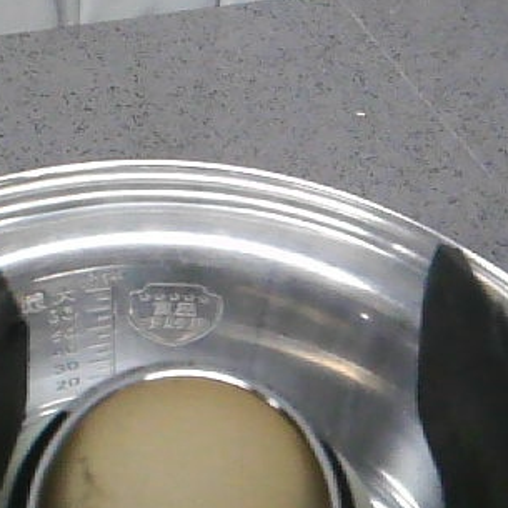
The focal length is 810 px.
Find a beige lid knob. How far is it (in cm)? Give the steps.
Position in the image: (185, 483)
Edge pixels: (44, 485), (325, 485)
Span in the image = 325 - 44 = 281 px
True span ~ 3.8 cm
Depth = focal length * true span / span in the image = 810 * 3.8 / 281 = 11.0 cm
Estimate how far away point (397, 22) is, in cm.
55.3
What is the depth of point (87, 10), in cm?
50.8
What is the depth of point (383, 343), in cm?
21.9
